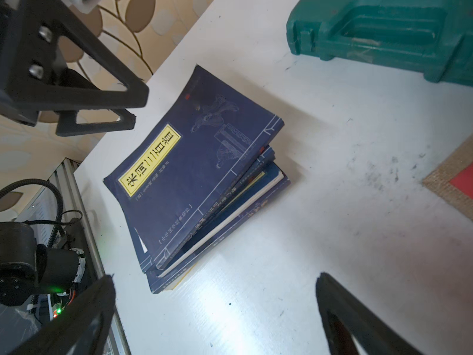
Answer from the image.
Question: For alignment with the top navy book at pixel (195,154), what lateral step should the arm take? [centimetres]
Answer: 1.9 cm left

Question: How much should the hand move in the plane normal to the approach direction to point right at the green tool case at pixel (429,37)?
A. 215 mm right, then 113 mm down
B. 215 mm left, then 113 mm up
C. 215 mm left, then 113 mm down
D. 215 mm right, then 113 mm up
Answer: D

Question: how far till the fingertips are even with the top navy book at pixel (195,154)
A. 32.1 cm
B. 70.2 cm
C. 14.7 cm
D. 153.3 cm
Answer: C

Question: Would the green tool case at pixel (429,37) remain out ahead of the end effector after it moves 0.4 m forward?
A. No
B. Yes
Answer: A

